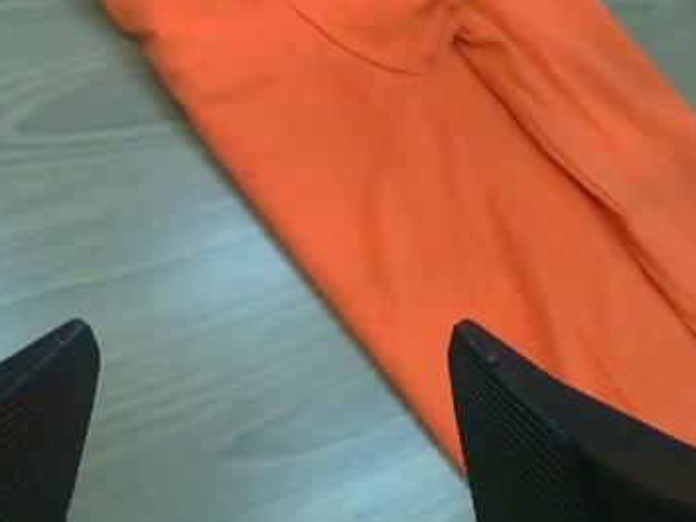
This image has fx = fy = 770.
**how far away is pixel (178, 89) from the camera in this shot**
About 30.5 cm.

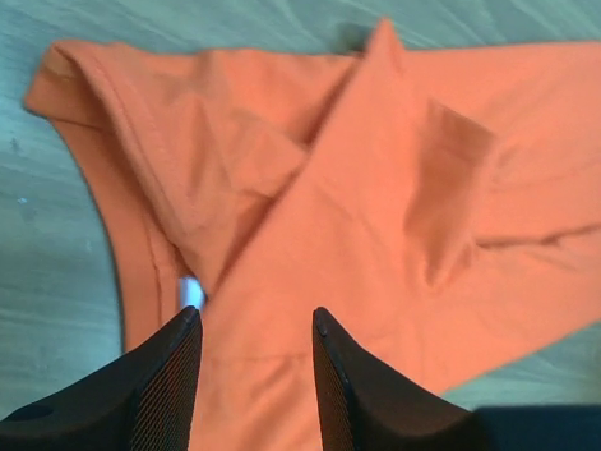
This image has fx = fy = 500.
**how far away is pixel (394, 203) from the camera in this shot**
About 29.6 cm.

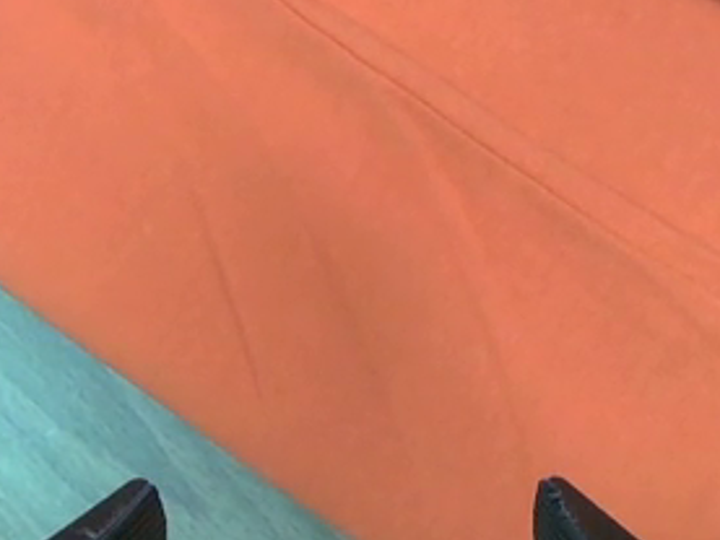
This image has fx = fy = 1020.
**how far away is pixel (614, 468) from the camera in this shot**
About 24.0 cm.

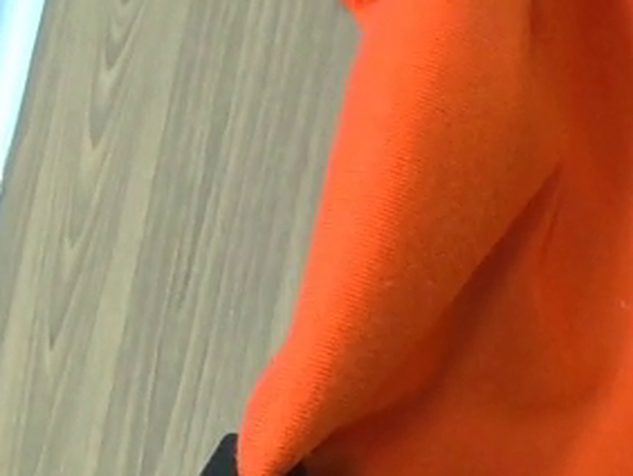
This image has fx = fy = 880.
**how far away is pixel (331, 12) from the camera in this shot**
About 33.1 cm.

